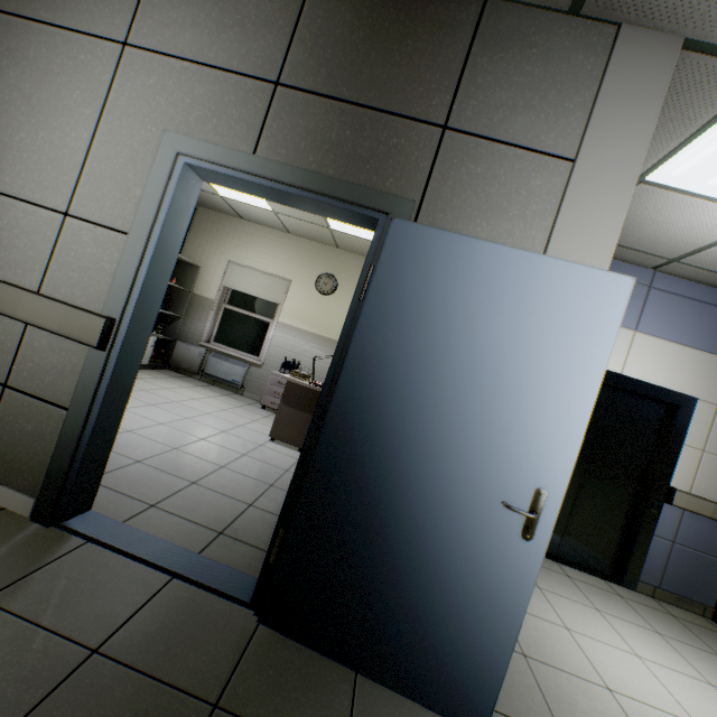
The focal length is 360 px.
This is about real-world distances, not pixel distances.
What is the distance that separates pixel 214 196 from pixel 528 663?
717cm

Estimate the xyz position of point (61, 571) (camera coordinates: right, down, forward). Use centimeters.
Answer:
(-136, 98, 164)

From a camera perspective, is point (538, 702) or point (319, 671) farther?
point (538, 702)

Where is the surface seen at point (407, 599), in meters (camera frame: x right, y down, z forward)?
(0.22, 1.07, 1.58)

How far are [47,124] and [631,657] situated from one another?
5009 mm

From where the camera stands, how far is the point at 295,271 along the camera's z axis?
701 cm

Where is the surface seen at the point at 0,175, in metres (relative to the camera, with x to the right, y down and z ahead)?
(-2.03, -1.04, 2.03)

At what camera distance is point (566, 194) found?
1.71 metres

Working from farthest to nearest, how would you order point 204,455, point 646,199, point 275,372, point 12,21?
1. point 275,372
2. point 204,455
3. point 646,199
4. point 12,21

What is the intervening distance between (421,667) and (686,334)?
13.9 ft

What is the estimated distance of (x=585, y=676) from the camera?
7.02ft

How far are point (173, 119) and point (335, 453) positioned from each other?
1980 mm

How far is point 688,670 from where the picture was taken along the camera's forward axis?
257 cm

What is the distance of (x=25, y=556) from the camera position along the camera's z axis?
1.66 meters

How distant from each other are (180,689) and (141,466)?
1925mm

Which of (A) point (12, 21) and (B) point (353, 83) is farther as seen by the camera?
(A) point (12, 21)

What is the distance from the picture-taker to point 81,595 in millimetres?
1558

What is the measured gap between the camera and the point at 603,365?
4.95 ft

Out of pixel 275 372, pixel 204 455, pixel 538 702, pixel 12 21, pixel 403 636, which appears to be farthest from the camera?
pixel 275 372

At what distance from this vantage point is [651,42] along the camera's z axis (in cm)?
171

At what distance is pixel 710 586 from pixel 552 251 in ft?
14.4

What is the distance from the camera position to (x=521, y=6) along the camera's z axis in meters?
1.80

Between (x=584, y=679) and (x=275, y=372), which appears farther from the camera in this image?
(x=275, y=372)
